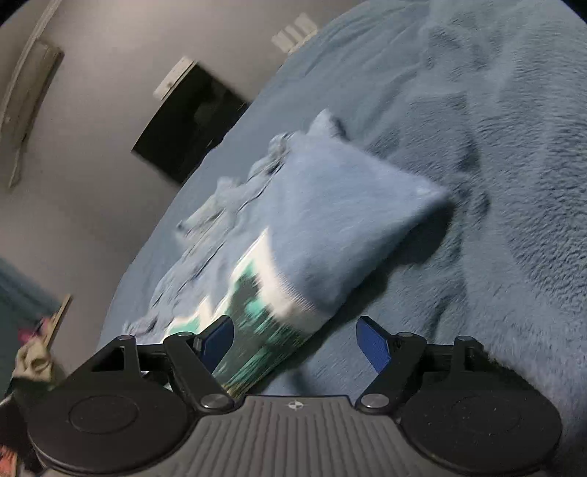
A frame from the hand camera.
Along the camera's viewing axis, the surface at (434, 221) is 15.8 cm out.
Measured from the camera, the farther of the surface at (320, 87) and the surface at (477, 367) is the surface at (320, 87).
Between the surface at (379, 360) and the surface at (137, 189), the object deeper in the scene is the surface at (137, 189).
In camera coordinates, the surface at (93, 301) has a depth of 175.8 cm.
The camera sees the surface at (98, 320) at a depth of 172.2 cm.
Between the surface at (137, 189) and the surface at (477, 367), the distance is 228.2 cm.
